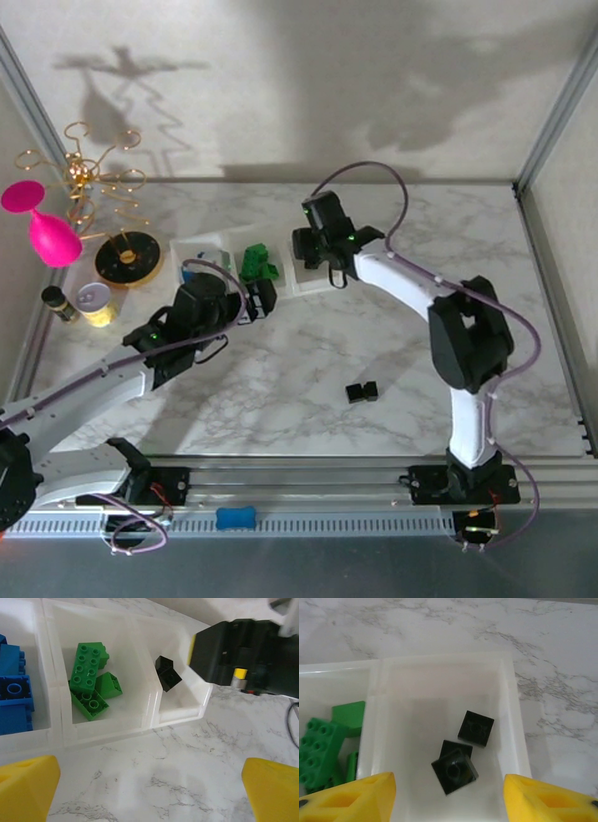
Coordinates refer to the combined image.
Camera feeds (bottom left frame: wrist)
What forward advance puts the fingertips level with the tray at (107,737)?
Still 12.4 centimetres.

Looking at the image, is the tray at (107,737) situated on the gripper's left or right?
Should be left.

